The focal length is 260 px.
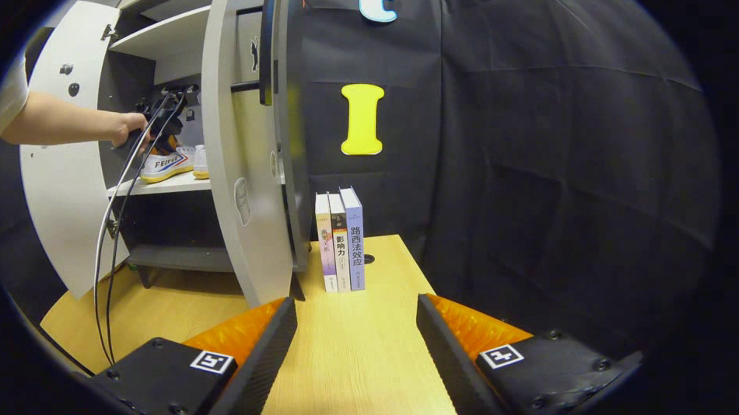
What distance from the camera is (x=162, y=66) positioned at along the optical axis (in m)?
0.452

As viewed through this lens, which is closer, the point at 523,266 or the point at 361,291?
the point at 361,291

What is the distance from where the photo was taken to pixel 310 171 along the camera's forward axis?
86.5cm

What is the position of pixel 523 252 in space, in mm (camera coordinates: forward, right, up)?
(720, 527, -185)

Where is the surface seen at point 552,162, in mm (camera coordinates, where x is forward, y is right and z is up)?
(587, 558, 140)

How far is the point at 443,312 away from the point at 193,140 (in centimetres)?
79.6

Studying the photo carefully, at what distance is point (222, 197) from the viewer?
176mm

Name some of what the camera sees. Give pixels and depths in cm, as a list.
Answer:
- striped shoe (163, 165): 39.4 cm
- wooden table (350, 371): 34.4 cm

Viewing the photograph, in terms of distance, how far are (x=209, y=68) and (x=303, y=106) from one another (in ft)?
2.312

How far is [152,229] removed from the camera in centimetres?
54.1

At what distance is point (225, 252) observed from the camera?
0.500 meters

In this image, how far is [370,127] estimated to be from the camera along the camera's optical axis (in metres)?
0.884

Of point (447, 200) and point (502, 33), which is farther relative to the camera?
point (447, 200)

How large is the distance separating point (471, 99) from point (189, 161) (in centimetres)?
95.4

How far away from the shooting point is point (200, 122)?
1.887ft

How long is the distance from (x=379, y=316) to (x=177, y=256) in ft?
1.631

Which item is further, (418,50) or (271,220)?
(418,50)

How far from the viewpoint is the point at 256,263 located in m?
0.234
